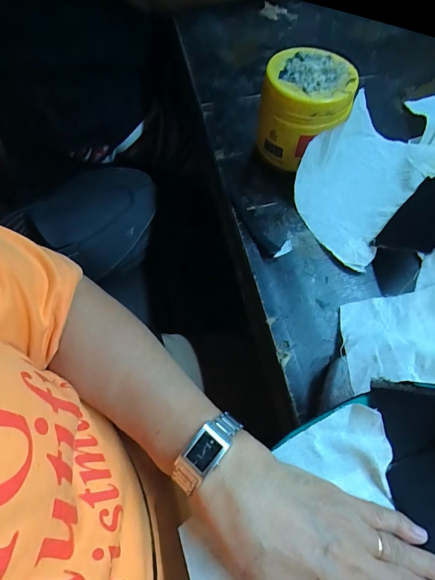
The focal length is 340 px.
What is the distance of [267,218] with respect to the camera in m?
0.377

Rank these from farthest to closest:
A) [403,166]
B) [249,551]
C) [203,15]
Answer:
[203,15] → [403,166] → [249,551]

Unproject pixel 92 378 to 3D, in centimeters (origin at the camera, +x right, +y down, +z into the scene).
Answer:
(-9.3, 6.6, 25.5)

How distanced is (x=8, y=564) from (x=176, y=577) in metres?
0.168

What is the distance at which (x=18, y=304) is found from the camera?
0.228 meters

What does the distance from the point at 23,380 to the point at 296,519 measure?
0.182 meters

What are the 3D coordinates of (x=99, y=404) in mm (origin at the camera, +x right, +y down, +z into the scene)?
(-88, 86, 257)

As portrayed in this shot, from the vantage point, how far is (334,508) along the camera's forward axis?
0.222 metres

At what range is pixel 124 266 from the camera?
22.72 inches

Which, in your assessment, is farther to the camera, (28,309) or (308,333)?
(308,333)

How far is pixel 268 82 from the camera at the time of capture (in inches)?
12.82

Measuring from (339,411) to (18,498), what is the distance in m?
0.204

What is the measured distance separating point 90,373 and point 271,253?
0.207 metres

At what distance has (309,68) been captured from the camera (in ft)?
1.062

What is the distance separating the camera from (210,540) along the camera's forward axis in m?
0.249

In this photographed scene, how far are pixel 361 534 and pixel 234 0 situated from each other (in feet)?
2.045

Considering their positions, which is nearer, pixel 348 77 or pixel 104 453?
pixel 104 453

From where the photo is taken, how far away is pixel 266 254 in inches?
14.17

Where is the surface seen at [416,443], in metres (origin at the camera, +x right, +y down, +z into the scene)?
(0.148, 0.114, 0.254)

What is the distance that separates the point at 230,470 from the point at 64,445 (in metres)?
0.100

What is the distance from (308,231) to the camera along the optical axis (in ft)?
1.225

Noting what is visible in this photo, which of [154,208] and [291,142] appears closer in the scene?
[291,142]

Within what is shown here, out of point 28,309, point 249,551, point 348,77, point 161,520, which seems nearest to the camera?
point 249,551
